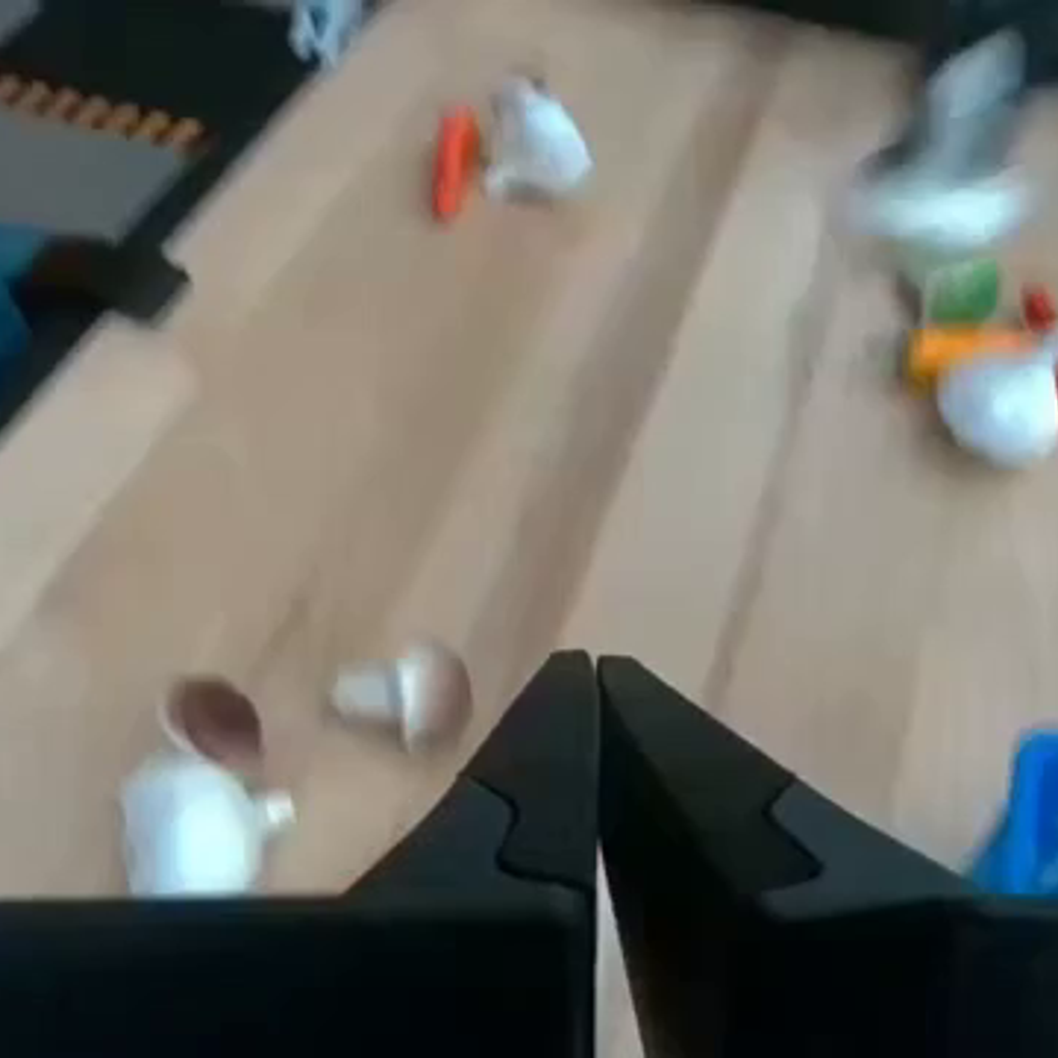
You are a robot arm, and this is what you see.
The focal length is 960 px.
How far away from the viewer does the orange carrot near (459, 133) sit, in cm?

36.1 centimetres.

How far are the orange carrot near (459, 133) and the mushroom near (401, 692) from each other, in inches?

9.1 inches.

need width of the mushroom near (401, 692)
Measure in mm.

22 millimetres.

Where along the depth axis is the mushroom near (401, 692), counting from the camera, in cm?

22.7 centimetres.

